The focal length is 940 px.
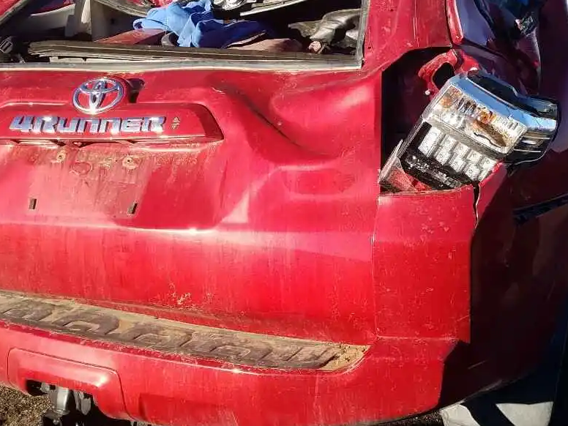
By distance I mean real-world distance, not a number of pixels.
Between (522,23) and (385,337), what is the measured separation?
93 centimetres

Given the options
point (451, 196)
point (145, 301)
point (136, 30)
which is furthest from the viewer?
point (136, 30)

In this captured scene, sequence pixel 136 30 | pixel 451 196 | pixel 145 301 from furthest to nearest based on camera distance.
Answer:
pixel 136 30 > pixel 145 301 > pixel 451 196

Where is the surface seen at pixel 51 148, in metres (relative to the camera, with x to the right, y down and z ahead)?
(-0.62, -0.18, 2.59)

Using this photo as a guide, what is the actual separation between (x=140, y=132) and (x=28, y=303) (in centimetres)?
61

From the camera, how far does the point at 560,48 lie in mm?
2490

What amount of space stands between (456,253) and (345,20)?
1.08m

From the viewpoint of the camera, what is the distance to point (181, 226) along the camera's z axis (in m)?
2.32

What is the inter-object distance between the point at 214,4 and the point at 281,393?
144cm

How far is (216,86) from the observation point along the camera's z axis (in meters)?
2.43

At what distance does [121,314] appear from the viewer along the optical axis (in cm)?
252

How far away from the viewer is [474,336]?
6.91 feet

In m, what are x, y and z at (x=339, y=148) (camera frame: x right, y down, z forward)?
(0.13, -0.15, 2.20)

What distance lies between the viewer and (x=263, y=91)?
7.87ft

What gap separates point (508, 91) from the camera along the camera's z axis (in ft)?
6.82

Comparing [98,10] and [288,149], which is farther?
[98,10]

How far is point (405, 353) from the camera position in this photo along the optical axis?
210 centimetres

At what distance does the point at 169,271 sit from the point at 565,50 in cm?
120

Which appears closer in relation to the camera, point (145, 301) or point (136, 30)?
point (145, 301)

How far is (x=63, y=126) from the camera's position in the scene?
2.55 m

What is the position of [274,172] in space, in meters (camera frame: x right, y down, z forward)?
(-0.02, -0.10, 2.24)

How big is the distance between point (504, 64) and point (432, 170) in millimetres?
407

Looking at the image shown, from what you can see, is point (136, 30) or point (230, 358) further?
point (136, 30)
